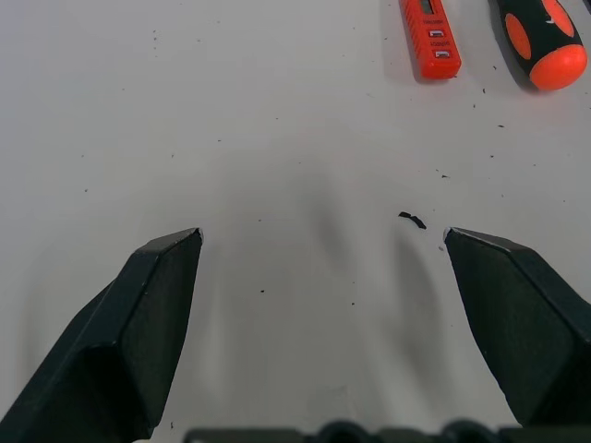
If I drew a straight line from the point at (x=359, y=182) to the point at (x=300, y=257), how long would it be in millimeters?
about 39 mm
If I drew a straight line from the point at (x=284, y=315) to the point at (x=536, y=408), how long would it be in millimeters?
about 77 mm
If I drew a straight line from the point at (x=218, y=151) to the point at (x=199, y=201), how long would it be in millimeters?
about 23 mm
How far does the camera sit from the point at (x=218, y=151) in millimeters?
about 149 mm
